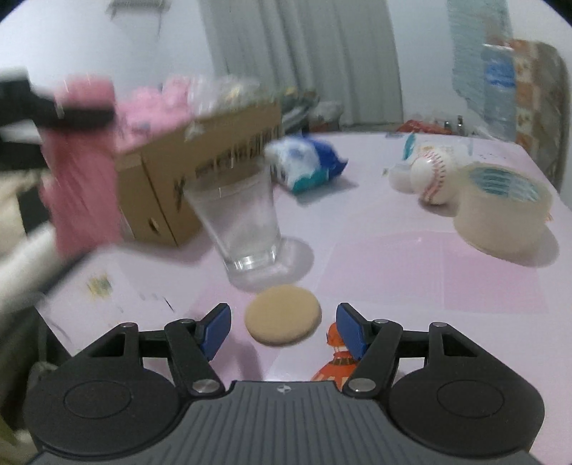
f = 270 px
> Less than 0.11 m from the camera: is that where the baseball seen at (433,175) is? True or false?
False
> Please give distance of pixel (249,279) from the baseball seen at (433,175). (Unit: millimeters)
Approximately 197 mm.
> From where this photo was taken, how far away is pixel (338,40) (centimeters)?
Around 214.9 cm.
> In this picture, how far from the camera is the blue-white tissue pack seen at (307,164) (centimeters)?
31.8 cm from the camera.
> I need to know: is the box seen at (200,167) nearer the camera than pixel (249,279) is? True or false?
False
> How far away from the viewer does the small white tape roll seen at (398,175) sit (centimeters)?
Somewhere near 28.4 cm.
